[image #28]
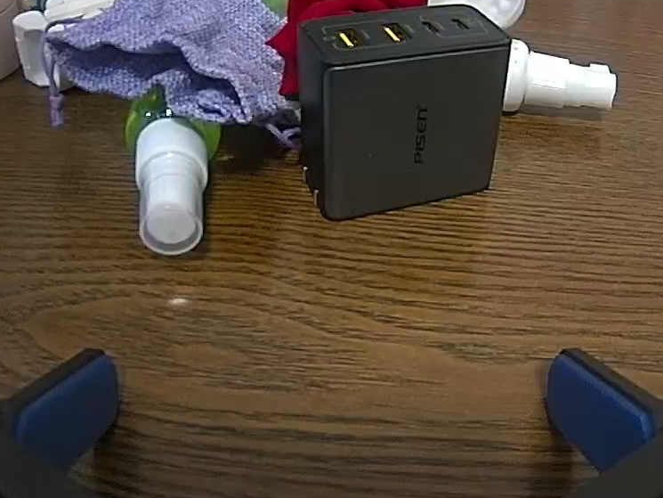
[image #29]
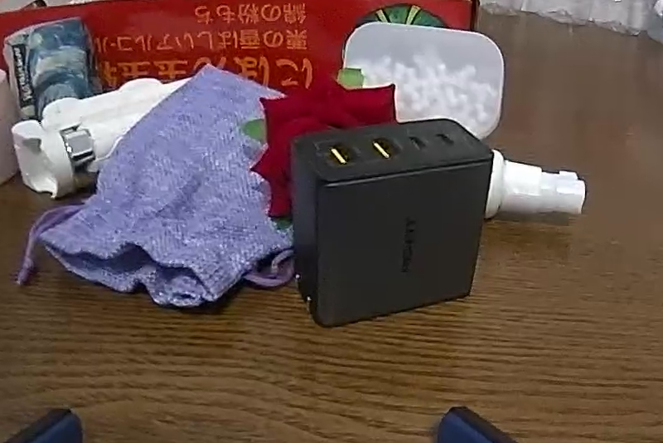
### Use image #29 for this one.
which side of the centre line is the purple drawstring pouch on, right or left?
Left

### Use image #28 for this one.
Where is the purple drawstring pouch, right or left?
Left

